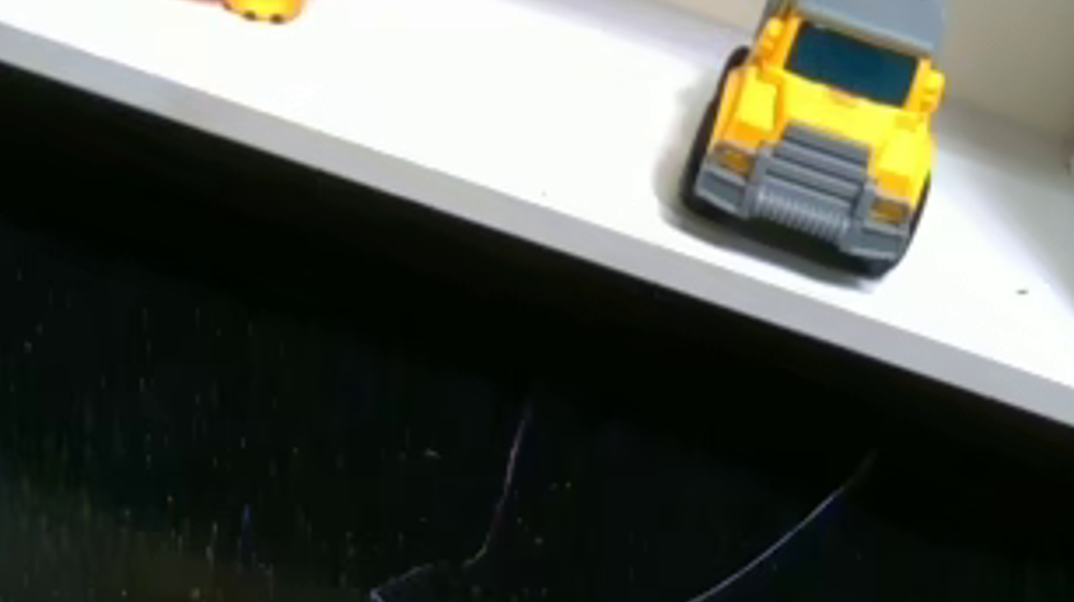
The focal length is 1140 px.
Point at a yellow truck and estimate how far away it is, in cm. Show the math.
Position in the image: (809, 152)
Opposite edges: (732, 59), (928, 124)
Size in the image = √((928 - 732)² + (124 - 59)²) = 206 px
True size ≈ 5.4 cm
Distance = focal length · true size / size in the image = 1140 · 5.4 / 206 = 29.9 cm
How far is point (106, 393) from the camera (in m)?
0.33
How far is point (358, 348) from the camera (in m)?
0.38
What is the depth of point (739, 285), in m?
0.30
